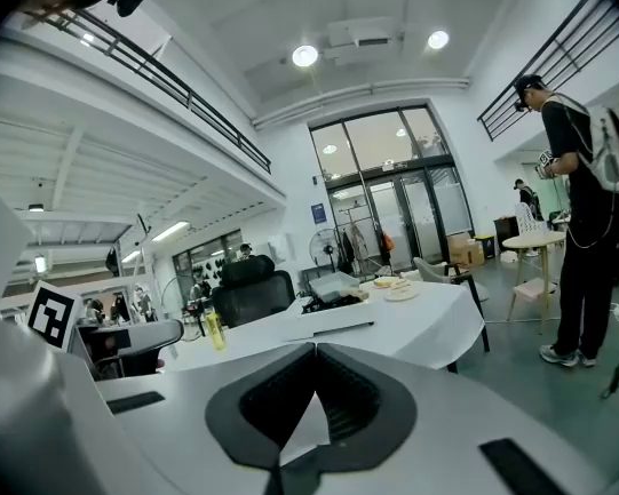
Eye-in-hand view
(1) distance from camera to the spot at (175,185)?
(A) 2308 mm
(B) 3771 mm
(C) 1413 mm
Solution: A
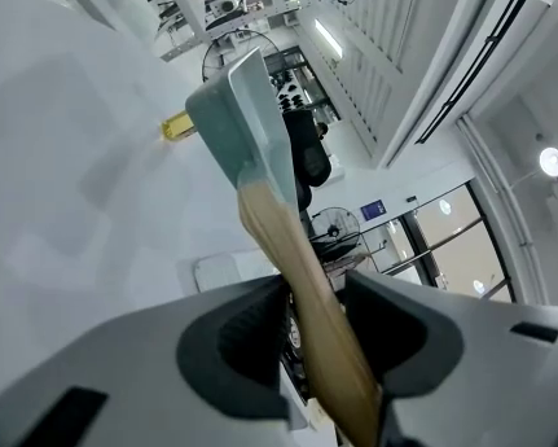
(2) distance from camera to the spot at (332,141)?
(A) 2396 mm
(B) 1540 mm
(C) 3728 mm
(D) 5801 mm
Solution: C
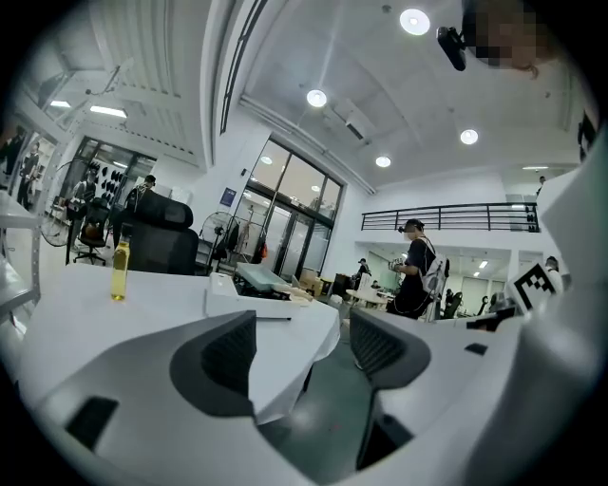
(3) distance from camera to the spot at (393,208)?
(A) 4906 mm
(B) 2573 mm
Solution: A
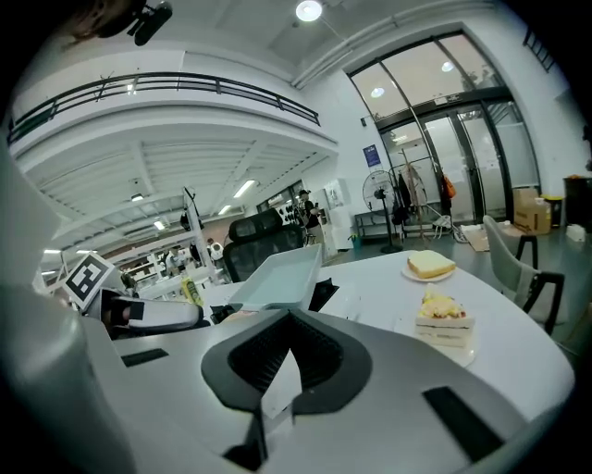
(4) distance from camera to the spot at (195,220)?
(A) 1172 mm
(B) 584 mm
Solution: A
